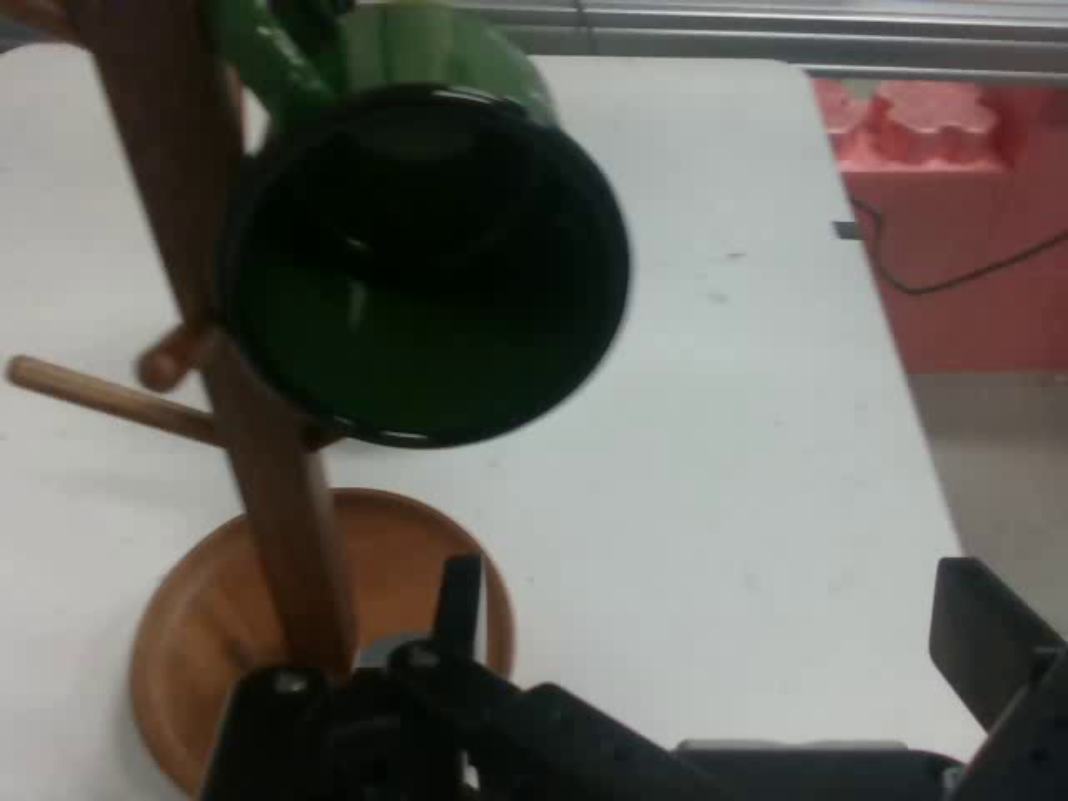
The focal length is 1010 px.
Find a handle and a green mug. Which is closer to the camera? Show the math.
Handle: pixel (264, 42), depth ≈ 20.1 cm
Green mug: pixel (424, 262), depth ≈ 27.6 cm
Compare the depths: 20.1 < 27.6
Closer: handle
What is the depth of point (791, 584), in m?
0.435
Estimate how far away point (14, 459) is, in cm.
48.4
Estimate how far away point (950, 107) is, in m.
1.145
